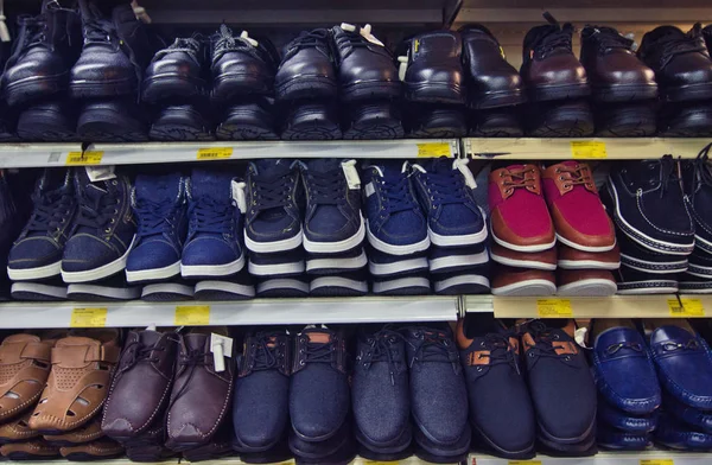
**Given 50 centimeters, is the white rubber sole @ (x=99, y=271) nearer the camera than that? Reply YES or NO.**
NO

